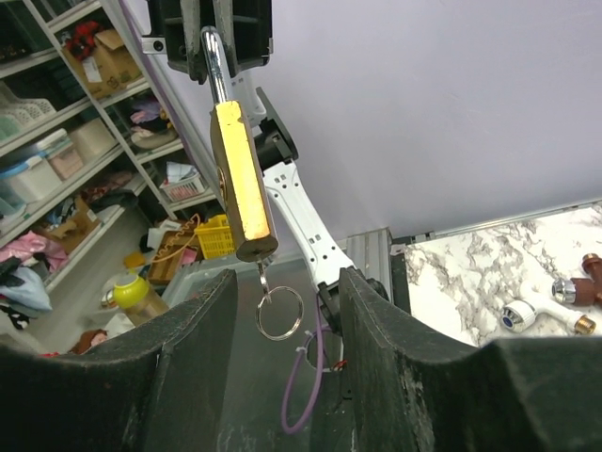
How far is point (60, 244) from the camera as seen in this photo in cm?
190.7

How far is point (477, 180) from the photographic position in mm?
716

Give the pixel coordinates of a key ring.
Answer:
[279,314]

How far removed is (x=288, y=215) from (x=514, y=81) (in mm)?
436

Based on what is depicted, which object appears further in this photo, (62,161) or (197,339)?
(62,161)

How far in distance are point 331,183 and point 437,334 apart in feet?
2.297

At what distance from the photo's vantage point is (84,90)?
2319 mm

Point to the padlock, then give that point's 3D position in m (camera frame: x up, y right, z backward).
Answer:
(239, 178), at (0.016, -0.021, -0.123)

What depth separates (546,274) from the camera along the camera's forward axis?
57.3 cm

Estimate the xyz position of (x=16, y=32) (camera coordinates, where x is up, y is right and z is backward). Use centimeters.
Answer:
(108.8, -159.9, -203.8)

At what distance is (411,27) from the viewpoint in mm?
578

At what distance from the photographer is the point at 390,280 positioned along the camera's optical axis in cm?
69.5

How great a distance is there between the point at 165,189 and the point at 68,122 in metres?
0.688

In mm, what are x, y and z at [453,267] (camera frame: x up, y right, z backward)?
(-71, 268, -657)

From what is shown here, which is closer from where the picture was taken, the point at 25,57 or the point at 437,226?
the point at 437,226

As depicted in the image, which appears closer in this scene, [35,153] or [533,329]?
[533,329]

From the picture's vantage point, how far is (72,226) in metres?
1.998

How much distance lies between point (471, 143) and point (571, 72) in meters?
0.176

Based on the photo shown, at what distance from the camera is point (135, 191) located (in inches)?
100.04
